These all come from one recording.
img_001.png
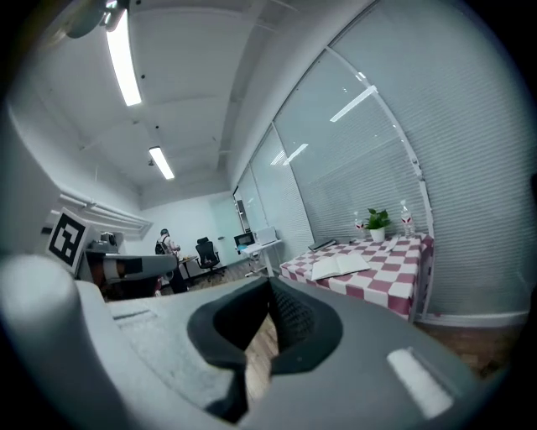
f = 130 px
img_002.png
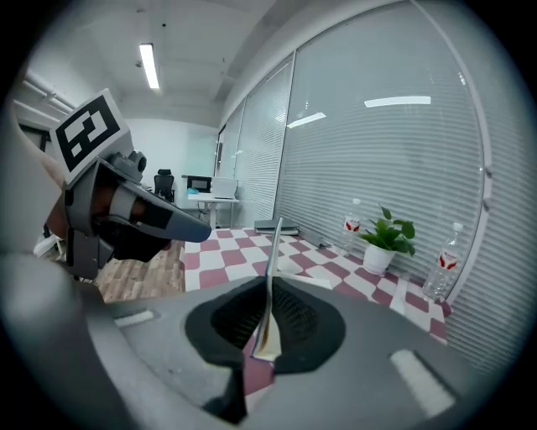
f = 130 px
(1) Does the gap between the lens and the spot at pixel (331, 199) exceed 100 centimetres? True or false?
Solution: false
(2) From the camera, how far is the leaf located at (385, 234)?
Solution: 31.6 centimetres
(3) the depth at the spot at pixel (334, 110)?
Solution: 54.1 centimetres
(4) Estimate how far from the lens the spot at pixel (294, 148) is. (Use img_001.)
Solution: 134.2 centimetres
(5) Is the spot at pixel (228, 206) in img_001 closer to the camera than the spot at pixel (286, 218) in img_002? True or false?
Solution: false
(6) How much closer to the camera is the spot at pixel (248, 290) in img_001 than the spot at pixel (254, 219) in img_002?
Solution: 120.9 centimetres
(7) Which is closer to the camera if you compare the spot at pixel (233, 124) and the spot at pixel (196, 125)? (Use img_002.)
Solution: the spot at pixel (233, 124)
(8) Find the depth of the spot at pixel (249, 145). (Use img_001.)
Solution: 225.5 centimetres
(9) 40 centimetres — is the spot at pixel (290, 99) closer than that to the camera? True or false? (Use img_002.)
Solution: false
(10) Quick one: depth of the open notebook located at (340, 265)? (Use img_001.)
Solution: 60.5 centimetres
